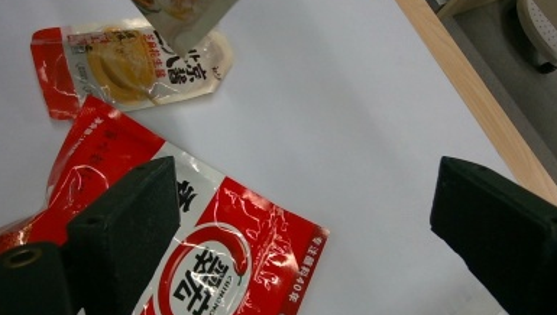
From the viewpoint of this photo, the big red pouch @ (211, 266) is 24.3 cm away.
The scene depth at pixel (180, 296) is 22.9 cm.
Weighing pixel (103, 190) against pixel (35, 29) for camera distance, the nearer is pixel (103, 190).
